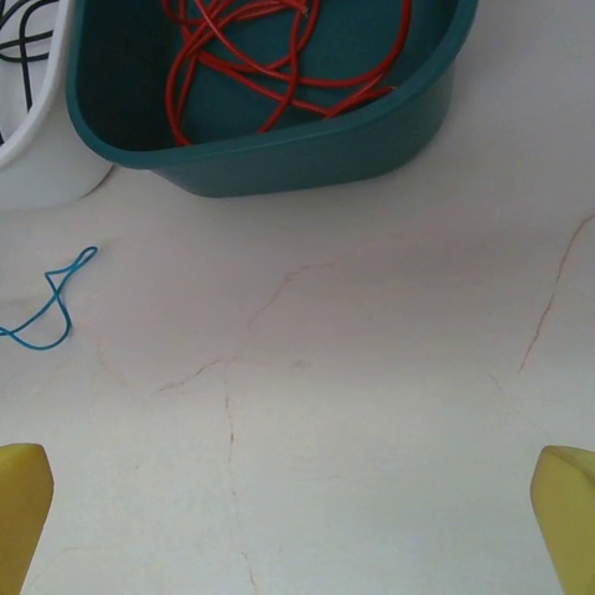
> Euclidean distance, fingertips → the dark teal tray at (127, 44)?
Approximately 22.4 centimetres.
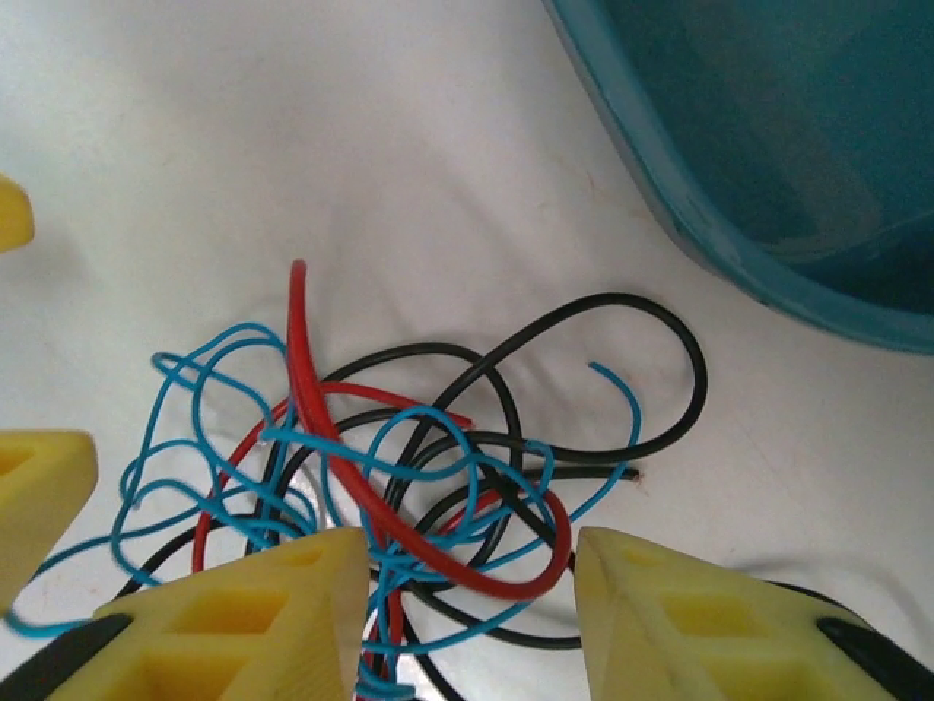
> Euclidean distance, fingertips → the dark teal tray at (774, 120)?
Approximately 12.4 centimetres.
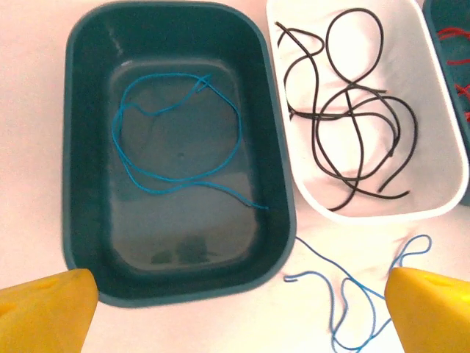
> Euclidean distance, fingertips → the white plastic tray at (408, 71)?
Approximately 31.1 centimetres.
